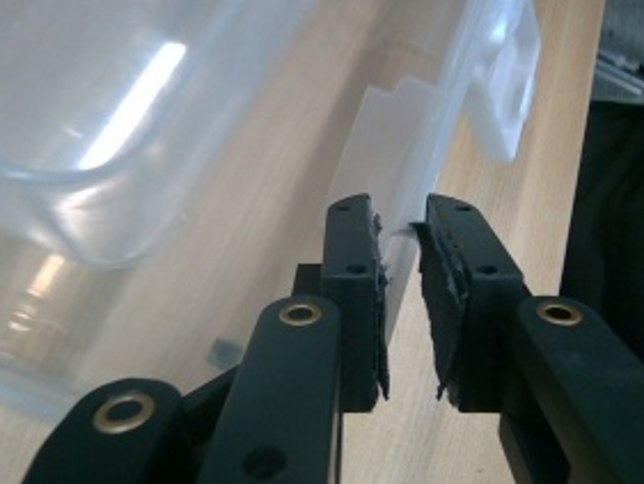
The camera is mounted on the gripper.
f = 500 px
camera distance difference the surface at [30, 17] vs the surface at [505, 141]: 0.062 m.
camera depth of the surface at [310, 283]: 0.097 m.
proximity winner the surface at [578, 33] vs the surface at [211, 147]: The surface at [211, 147].
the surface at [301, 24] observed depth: 0.258 m.
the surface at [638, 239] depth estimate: 0.254 m.
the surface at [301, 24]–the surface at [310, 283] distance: 0.202 m.
